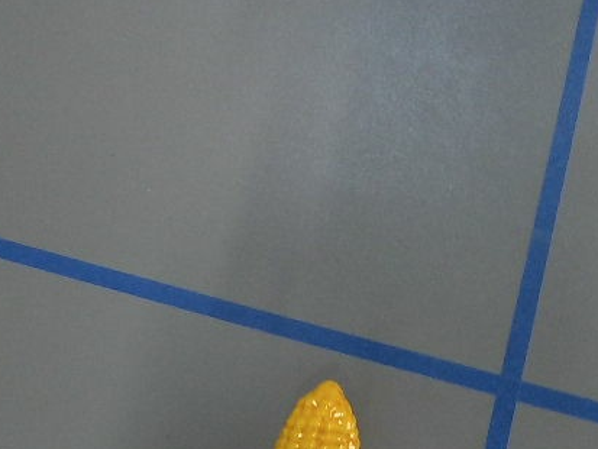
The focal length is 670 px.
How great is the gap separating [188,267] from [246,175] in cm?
5.6

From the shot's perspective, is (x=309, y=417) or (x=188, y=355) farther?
(x=188, y=355)

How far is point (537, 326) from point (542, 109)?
4.48 inches

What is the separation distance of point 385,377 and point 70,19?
0.257 meters

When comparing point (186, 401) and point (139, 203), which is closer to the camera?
point (186, 401)

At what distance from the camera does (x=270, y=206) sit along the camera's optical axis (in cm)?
34.6

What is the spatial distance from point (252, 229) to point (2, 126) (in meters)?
0.147

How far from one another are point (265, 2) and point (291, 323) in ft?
0.581

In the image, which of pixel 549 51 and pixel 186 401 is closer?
pixel 186 401

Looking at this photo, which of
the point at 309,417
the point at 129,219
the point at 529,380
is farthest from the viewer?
the point at 129,219

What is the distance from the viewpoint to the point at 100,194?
350 mm

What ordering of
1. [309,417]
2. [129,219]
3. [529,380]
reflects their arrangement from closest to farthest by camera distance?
[309,417]
[529,380]
[129,219]

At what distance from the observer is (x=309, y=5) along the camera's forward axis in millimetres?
368

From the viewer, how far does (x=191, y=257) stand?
34.1 cm

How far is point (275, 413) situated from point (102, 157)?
0.160m

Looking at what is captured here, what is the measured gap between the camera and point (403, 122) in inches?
13.87

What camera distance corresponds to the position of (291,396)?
32.6cm

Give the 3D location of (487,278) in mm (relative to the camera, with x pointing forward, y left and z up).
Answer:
(334, -94, -27)

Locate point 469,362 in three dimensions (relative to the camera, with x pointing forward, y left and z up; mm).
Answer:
(326, -83, -68)

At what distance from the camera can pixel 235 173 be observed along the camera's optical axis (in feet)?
1.148

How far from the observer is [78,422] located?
0.327m

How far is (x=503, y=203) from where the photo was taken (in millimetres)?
342

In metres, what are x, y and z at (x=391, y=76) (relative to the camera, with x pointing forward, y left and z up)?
(0.358, -0.050, 0.080)
